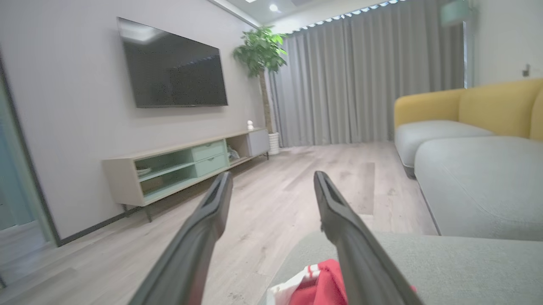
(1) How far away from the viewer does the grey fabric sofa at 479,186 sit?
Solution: 62.1 centimeters.
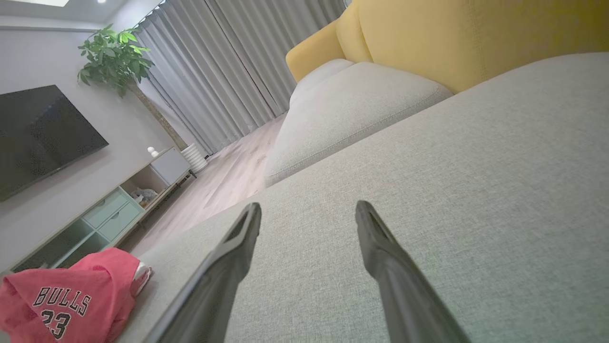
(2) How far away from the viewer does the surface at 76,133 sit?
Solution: 216.0 centimeters.
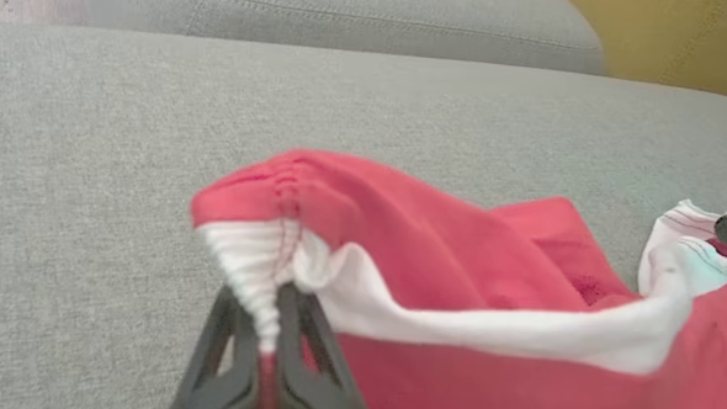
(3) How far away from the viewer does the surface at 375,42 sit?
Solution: 61.4 centimeters.
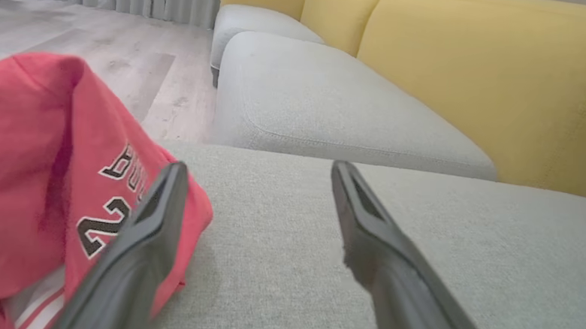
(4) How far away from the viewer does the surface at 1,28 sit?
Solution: 189.7 centimeters.
